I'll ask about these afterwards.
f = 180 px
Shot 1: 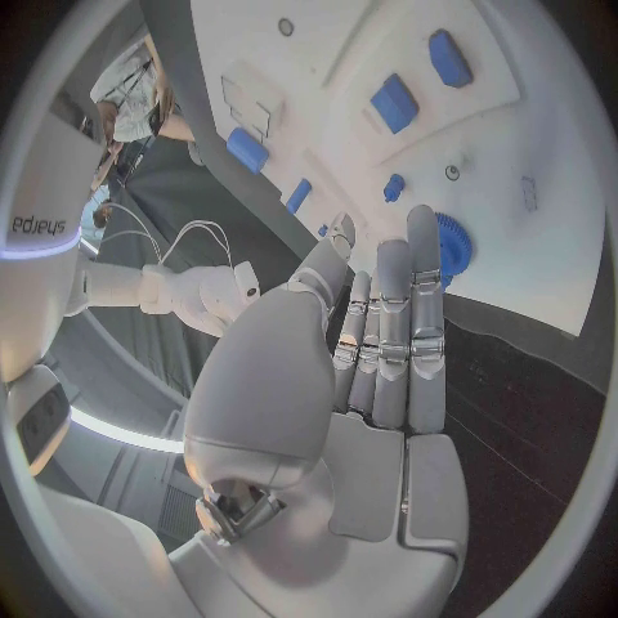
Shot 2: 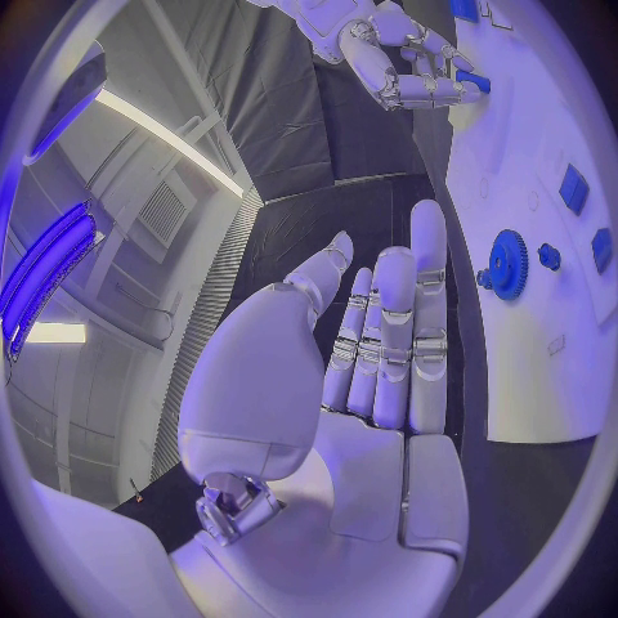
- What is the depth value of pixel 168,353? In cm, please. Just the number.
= 124.3
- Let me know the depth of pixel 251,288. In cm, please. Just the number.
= 103.4
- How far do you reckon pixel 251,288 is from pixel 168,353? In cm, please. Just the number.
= 104.4
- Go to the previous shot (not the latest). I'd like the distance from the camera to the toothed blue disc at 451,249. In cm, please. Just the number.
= 11.2
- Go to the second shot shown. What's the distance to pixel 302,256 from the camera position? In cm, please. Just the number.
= 96.4
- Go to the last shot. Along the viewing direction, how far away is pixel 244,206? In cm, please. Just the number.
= 158.7
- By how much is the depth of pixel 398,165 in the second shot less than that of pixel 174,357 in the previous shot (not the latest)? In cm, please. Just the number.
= 17.4
